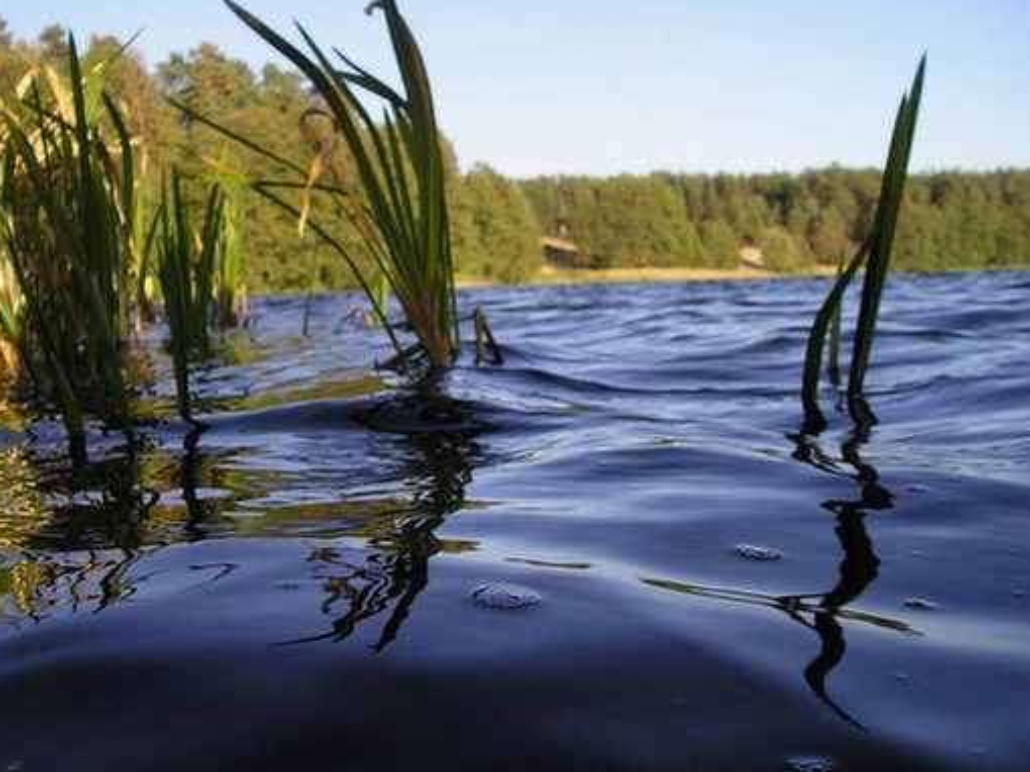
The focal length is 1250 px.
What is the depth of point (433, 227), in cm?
172.6
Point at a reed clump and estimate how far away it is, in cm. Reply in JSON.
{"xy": [374, 180], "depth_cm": 164.2}
